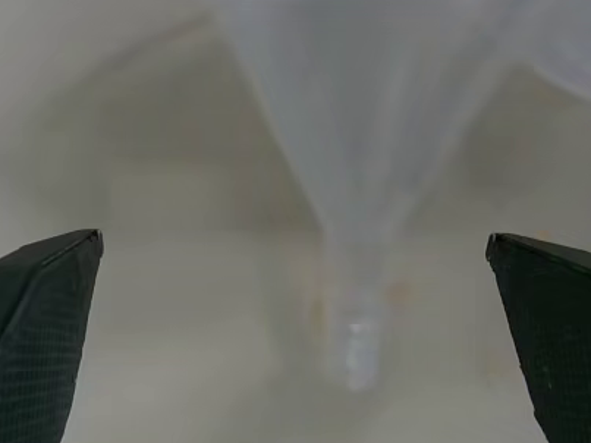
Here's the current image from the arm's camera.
1. Looking at this photo, what's the depth of pixel (72, 299)?
A. 0.086 m
B. 0.045 m
A
2. Looking at this photo, what's the depth of pixel (538, 269)?
A. 0.056 m
B. 0.021 m
C. 0.091 m
D. 0.034 m
C
3. Looking at this photo, what's the depth of pixel (336, 233)?
A. 0.055 m
B. 0.116 m
C. 0.244 m
B
4. Looking at this photo, what's the depth of pixel (455, 110)?
A. 0.228 m
B. 0.156 m
C. 0.106 m
D. 0.073 m
C
5. Looking at this photo, what's the depth of pixel (52, 297)?
A. 0.594 m
B. 0.075 m
C. 0.298 m
D. 0.150 m
B
6. Looking at this photo, what's the depth of pixel (258, 283)?
A. 0.013 m
B. 0.057 m
C. 0.027 m
D. 0.120 m
D
7. How far into the scene is pixel (258, 228), counting from the camera?
A. 0.117 m
B. 0.179 m
A
8. how far between pixel (336, 233) and pixel (258, 228)
A. 0.016 m
B. 0.029 m
A
